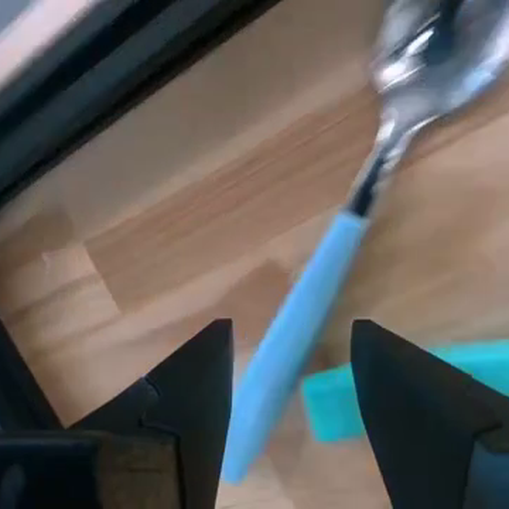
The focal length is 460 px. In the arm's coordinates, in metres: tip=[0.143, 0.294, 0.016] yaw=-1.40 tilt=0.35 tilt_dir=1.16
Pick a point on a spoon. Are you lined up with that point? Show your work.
Spoon: pixel (450, 41)
Going straight down, the gripper lands at: (310, 315)
Gap right in the image ≈ 0.032 m
Gap up in the image ≈ 0.071 m
Image right, in the arm's axes = (cos(yaw), sin(yaw)) = (cos(-1.40), sin(-1.40)) = (0.170, -0.985)
Image up, in the arm's axes = (-sin(yaw), cos(yaw)) = (0.985, 0.170)
Move = gap right × image right + gap up × image up = 0.032 × (0.170, -0.985) + 0.071 × (0.985, 0.170) = (0.075, -0.019) m
Goal = tip + move = (0.143, 0.294) + (0.075, -0.019) = (0.218, 0.275) m
Distance to move = √(0.075² + (-0.019)²) = 0.077 m
Lined up (within 0.02 m)? 0.077 ≥ 0.02, so no
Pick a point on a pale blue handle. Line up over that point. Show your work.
Pale blue handle: pixel (267, 382)
Going straight down, the gripper lands at: (310, 315)
Gap right in the image ≈ -0.013 m
Gap up in the image ≈ -0.021 m
Image right, in the arm's axes = (cos(yaw), sin(yaw)) = (cos(-1.40), sin(-1.40)) = (0.170, -0.985)
Image up, in the arm's axes = (-sin(yaw), cos(yaw)) = (0.985, 0.170)
Move = gap right × image right + gap up × image up = -0.013 × (0.170, -0.985) + (-0.021) × (0.985, 0.170) = (-0.023, 0.009) m
Goal = tip + move = (0.143, 0.294) + (-0.023, 0.009) = (0.120, 0.303) m
Distance to move = √((-0.023)² + 0.009²) = 0.025 m
Lined up already (within 0.02 m)? 0.025 ≥ 0.02, so no
